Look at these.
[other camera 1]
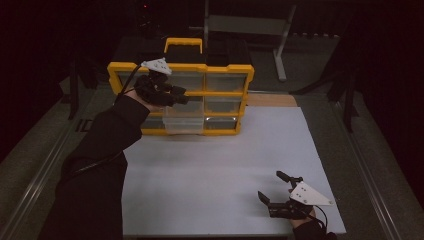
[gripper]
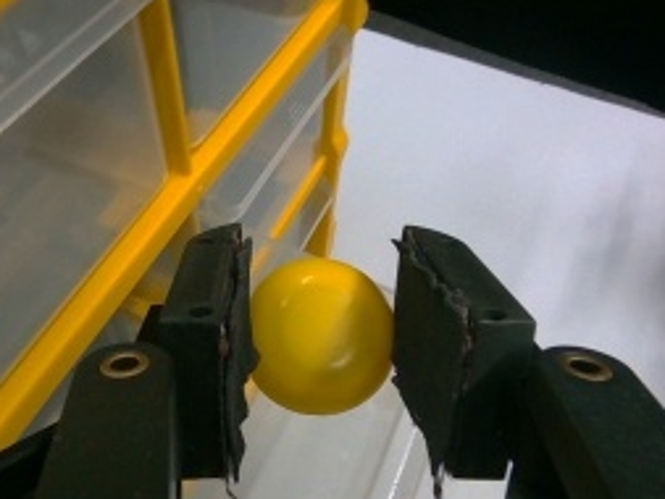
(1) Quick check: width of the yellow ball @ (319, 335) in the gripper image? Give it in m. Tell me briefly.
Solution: That'd be about 0.022 meters.
